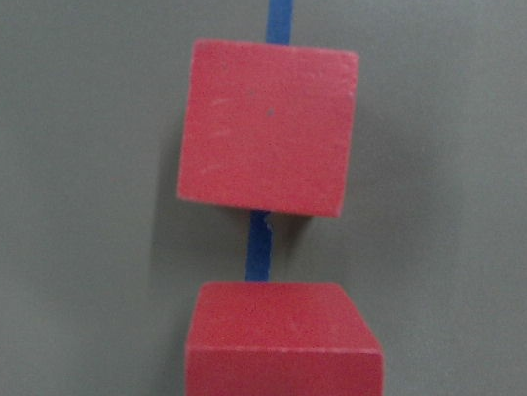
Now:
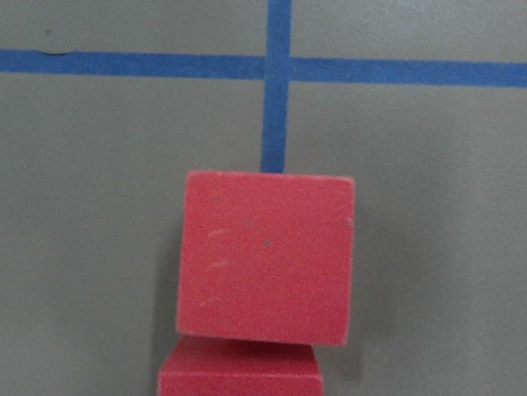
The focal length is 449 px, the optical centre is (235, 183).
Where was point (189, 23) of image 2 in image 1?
out of view
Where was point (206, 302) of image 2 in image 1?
[207, 170]
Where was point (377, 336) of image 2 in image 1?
[371, 231]
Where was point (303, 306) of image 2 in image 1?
[301, 175]
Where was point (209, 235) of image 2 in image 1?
[213, 105]
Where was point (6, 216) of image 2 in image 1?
[10, 107]
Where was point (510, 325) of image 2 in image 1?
[500, 222]
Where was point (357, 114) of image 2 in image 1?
[363, 12]
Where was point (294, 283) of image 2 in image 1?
[294, 153]
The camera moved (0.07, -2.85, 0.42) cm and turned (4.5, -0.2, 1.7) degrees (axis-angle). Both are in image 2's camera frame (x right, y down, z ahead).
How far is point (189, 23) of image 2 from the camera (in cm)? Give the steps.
Match in image 1: out of view, so can't triangulate
Depth ~ 19.1 cm
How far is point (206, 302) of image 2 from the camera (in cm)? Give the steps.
Match in image 1: (207, 170)
Lens distortion: small
Without the rotation = (207, 170) rotated by (-4.5, 0.2, -1.7) degrees = (209, 206)
Parallax in y = 206 - 302 = -96 px
Pixels from centre = 206 - 183 = 23 px
Depth = (focal length * move down - pixels from centre * move ahead) / parallax = (449 * (-2.85) - 23 * 0.42) / (-96) = (-1279.65 - 9.66) / (-96) = -1289.31 / (-96) = 13.4 cm
